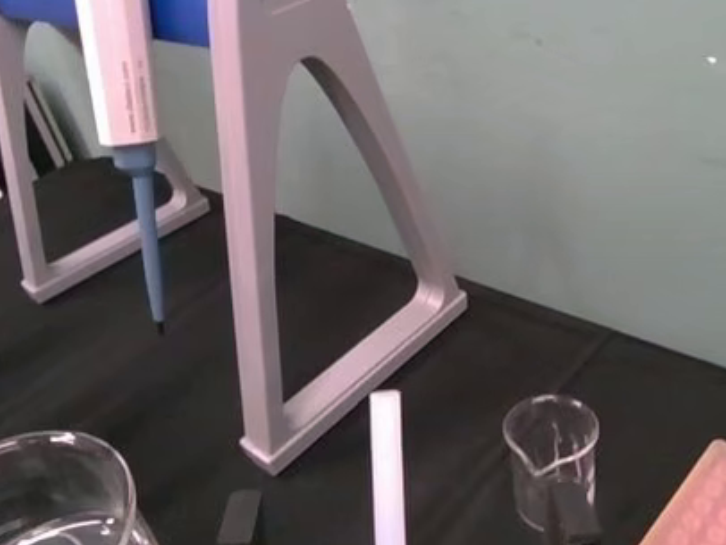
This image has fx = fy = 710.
Give me the range from the camera to the spot at 485,438. (Unit: centimeters) Format: JSON
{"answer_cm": 36.2}
delta depth the spot at 397,40 vs the spot at 142,313 (centimeters)? Format: JSON
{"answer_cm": 24.8}
How far does the spot at 24,143 lie from the point of view of this shot (centimeters)? Format: JSON
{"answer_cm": 49.6}
The spot at 8,429: less than 66 centimetres from camera? Format: JSON
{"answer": true}
Does the spot at 208,397 fall at a range of less than 67 centimetres from the camera? Format: JSON
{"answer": true}
